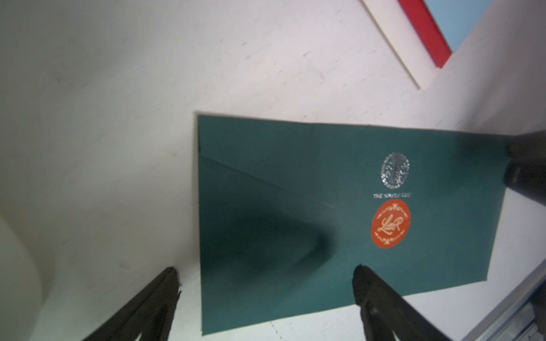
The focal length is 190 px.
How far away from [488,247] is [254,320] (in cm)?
18.5

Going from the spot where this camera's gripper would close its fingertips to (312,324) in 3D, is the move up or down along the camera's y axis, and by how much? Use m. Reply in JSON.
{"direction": "down", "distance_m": 0.042}

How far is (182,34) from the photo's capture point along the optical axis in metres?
0.079

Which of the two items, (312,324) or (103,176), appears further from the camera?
(312,324)

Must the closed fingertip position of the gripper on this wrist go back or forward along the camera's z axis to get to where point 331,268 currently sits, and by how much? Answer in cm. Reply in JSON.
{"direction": "forward", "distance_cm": 2.2}

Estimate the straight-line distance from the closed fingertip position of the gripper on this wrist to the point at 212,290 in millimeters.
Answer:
33

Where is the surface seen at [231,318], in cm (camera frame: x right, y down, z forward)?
(-2.2, 7.9, 10.6)

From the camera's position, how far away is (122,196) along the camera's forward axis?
3.29 inches

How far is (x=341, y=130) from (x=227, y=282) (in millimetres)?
98

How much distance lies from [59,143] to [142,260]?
57 mm

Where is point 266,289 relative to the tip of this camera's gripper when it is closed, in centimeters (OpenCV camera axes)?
(-0.2, 1.4, 1.3)

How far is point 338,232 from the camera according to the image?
114mm

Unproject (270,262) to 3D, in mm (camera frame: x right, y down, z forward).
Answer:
(0, 49, 106)

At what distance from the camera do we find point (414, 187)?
0.121 meters

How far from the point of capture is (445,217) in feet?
0.434

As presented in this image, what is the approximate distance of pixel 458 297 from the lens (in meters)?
0.151

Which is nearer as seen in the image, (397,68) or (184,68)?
(184,68)

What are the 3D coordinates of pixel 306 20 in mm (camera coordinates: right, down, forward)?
(17, -64, 89)

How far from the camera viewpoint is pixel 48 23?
0.069 m

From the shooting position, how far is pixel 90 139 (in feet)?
0.254

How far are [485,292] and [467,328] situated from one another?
3.3cm

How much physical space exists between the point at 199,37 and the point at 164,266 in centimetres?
10.0

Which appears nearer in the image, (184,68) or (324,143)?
(184,68)

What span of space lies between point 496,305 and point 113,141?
30.3 centimetres

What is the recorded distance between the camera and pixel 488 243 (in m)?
0.149
